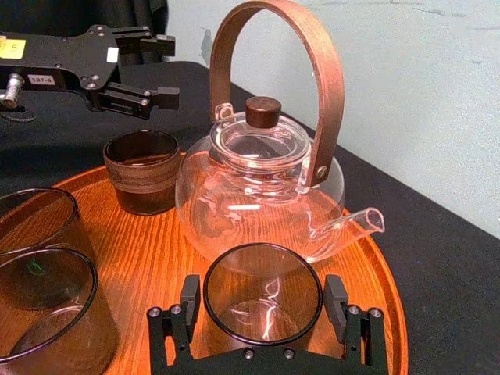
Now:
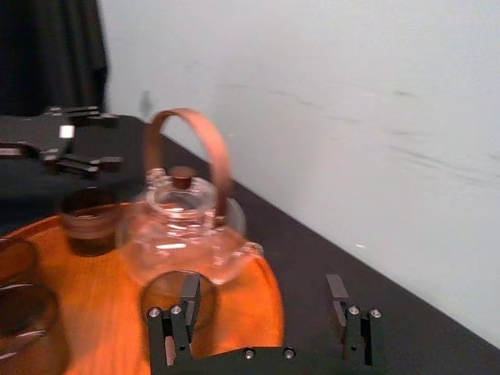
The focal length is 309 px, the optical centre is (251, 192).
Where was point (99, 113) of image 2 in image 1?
[152, 35]
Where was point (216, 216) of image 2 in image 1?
[312, 167]
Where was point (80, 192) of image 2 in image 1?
[131, 136]
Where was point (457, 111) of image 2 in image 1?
out of view
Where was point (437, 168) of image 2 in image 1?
out of view
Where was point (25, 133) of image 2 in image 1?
[63, 55]
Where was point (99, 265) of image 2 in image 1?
[154, 225]
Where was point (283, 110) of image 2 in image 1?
[391, 30]
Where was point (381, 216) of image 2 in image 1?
out of view
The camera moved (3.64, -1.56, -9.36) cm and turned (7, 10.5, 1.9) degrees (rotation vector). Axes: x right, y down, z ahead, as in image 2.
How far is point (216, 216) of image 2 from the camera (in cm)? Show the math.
Same point in image 1: (312, 167)
Lens distortion: small
Corrected for the turn = (312, 167) rotated by (-7, -10.5, -1.9) degrees = (254, 204)
Parallax in x = 254 - 216 = 38 px
Pixels from centre = 254 - 251 = 3 px
Depth = (focal length * move right - pixels from centre * move ahead) / parallax = (309 * 3.64 - 3 * (-9.36)) / 38 = (1124.76 - (-28.08)) / 38 = 1152.84 / 38 = 30.3 cm
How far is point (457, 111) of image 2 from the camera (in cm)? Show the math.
Same point in image 1: out of view, so can't triangulate
Estimated depth ≈ 31.6 cm
